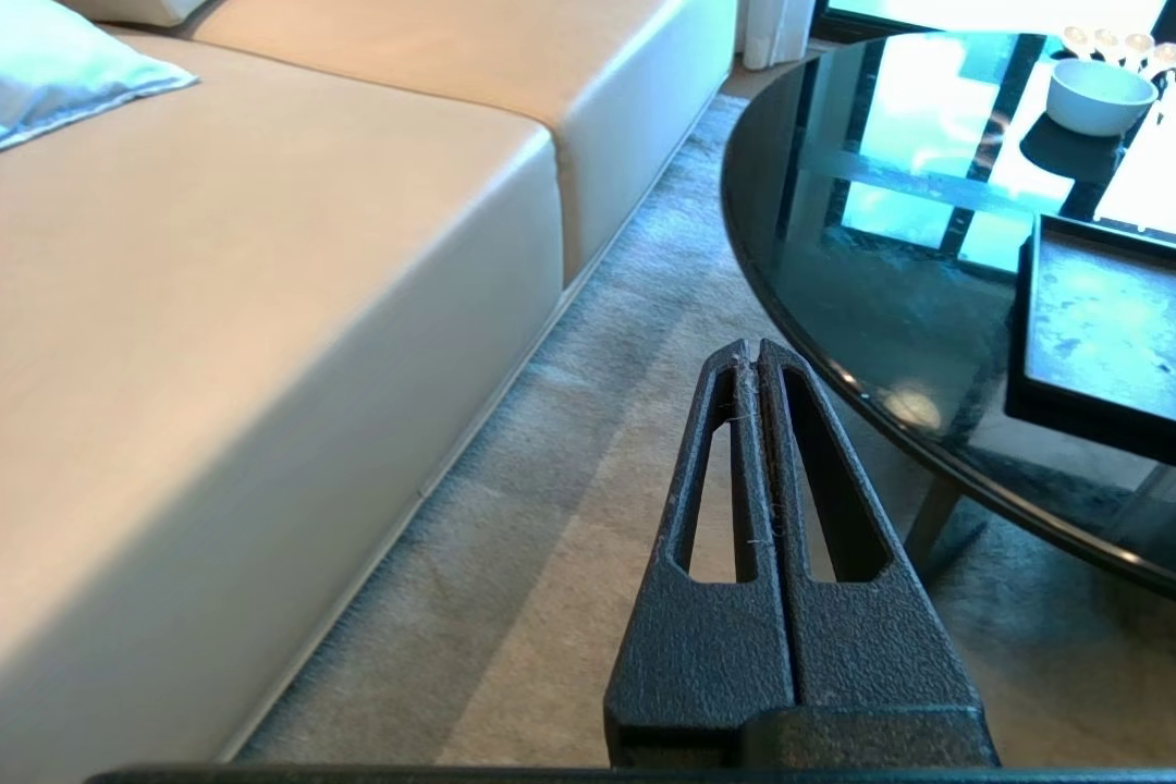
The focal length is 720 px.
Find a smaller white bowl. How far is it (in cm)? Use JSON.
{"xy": [1101, 96], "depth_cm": 85.4}
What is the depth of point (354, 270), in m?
0.602
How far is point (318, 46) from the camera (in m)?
0.906
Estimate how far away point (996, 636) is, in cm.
85.7
